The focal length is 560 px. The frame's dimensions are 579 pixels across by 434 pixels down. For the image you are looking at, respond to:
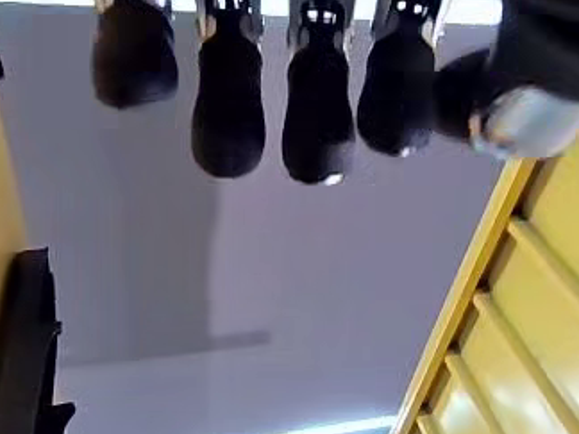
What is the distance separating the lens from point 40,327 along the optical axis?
0.480m

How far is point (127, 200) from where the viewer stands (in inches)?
38.84

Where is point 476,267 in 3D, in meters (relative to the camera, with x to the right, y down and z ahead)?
(0.315, 0.083, 0.956)

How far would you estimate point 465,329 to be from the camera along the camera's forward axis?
104.0 centimetres

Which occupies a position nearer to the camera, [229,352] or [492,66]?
[492,66]

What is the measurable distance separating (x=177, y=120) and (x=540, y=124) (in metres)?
0.874

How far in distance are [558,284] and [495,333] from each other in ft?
0.590

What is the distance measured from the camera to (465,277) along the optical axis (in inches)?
38.59

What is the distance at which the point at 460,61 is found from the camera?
9.4 centimetres

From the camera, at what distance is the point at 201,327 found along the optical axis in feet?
4.048

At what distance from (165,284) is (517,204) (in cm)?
67.5

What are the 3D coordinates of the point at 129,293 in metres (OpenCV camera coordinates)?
(-0.320, 0.154, 1.120)

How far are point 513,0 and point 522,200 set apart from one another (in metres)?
0.874

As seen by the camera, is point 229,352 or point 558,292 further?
point 229,352

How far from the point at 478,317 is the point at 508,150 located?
976 millimetres

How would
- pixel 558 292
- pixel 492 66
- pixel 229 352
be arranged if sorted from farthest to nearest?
pixel 229 352, pixel 558 292, pixel 492 66

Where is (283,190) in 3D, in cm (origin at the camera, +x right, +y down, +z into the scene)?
(-1.2, -5.2, 107.5)

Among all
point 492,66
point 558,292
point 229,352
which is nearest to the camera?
point 492,66

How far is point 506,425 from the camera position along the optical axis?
0.938 meters

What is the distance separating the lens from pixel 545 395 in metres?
0.839

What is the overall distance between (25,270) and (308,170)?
1.603ft

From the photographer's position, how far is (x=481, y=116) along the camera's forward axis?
0.290ft
